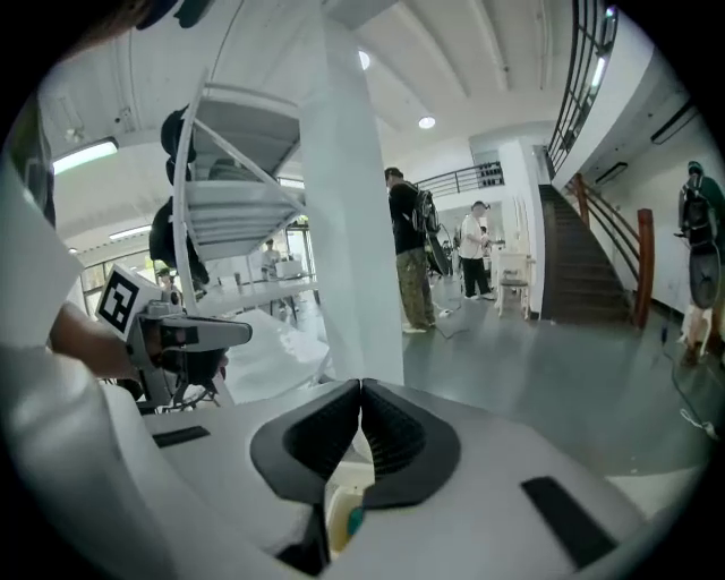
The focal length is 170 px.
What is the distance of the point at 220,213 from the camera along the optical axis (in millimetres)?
646

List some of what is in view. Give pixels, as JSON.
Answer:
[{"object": "cream bin", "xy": [342, 512]}]

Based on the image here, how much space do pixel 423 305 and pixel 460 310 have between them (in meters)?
0.853

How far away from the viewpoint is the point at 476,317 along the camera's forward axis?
1868mm

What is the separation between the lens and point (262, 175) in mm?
502

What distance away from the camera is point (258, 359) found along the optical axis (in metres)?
0.894

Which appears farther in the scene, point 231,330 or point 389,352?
point 389,352

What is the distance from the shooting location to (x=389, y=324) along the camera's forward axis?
0.679 m

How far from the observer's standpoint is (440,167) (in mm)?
4609

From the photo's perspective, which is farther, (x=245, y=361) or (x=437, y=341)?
(x=437, y=341)

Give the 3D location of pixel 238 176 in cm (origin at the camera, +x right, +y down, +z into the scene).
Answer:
(-55.4, -51.4, 57.0)

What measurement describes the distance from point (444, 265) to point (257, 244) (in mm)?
1798

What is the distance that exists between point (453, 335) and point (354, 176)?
1.636 m

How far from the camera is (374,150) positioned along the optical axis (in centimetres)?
56.1

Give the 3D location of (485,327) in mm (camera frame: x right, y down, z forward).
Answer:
(1319, 394, 1580)

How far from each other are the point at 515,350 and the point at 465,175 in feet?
18.730

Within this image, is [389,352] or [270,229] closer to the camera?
[389,352]

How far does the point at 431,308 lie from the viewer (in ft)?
5.872
